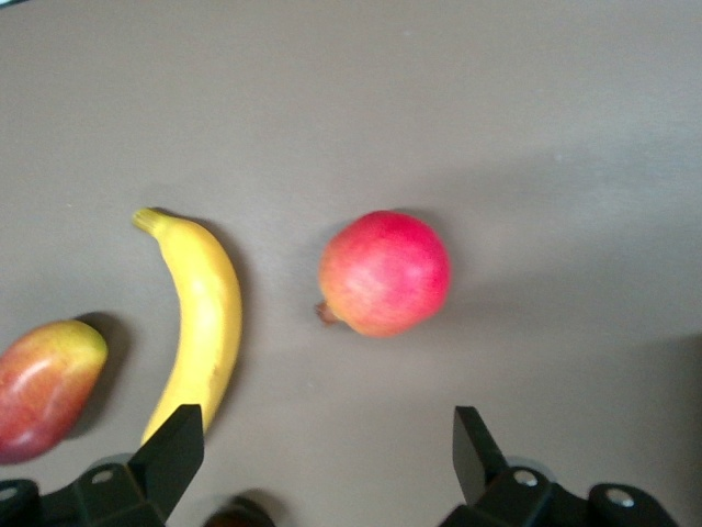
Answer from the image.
1. If you're looking at the pinkish-red round fruit at (x=384, y=273) in the image and want to look at the red-yellow mango at (x=44, y=384) next, which way do you shift your gaze, left or right?
Left
2. If the red-yellow mango at (x=44, y=384) were spun around to face directly toward the pinkish-red round fruit at (x=384, y=273), which side of the picture would it be facing, right or left?
Right
